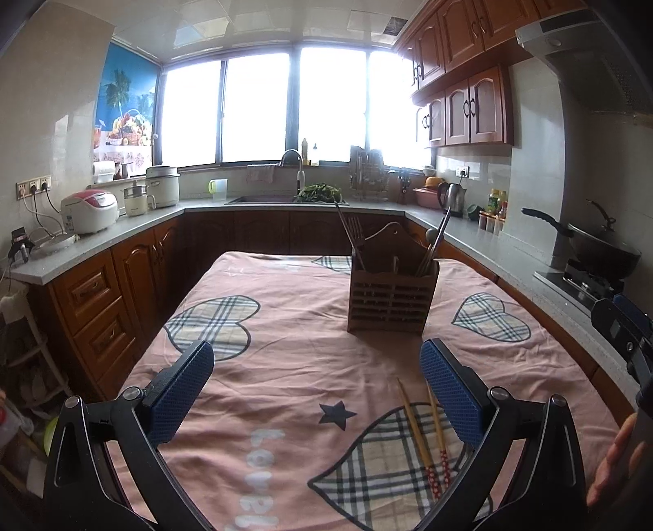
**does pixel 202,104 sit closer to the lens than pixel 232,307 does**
no

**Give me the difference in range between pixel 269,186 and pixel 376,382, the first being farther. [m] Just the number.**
1.60

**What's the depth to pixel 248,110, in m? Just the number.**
1.88

